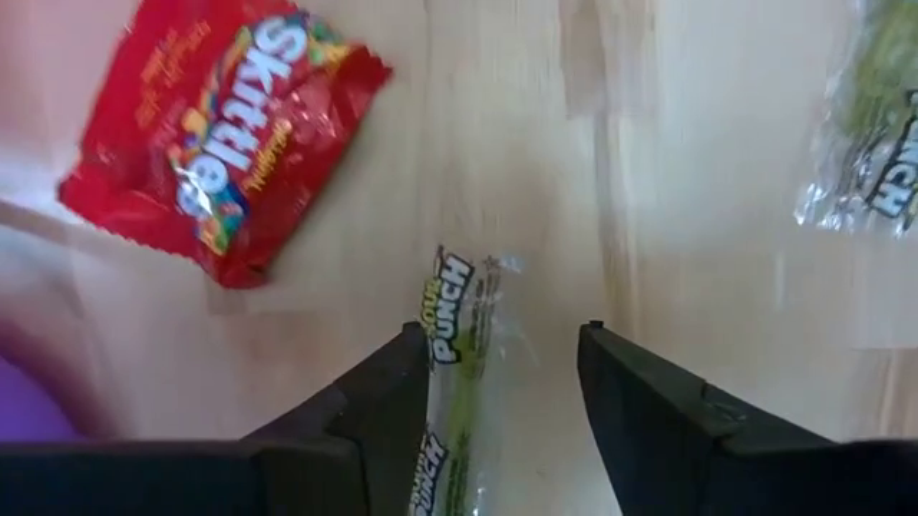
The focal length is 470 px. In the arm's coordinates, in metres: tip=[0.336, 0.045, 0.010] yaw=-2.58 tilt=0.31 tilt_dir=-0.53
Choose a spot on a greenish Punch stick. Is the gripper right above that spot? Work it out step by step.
Greenish Punch stick: at (456, 318)
Spot straight below the gripper: (509, 329)
Offset right in the image: about -0.013 m
Offset up in the image: about 0.004 m
Image right, in the arm's axes = (cos(yaw), sin(yaw)) = (cos(-2.58), sin(-2.58)) = (-0.846, -0.533)
Image up, in the arm's axes = (-sin(yaw), cos(yaw)) = (0.533, -0.846)
Move = offset right * image right + offset up * image up = -0.013 * (-0.846, -0.533) + 0.004 * (0.533, -0.846) = (0.013, 0.004) m
New position = tip + move = (0.336, 0.045) + (0.013, 0.004) = (0.349, 0.049) m
Length of the move = sqrt(0.013^2 + 0.004^2) = 0.014 m
Lined up (within 0.02 m)? 0.014 < 0.02, so yes
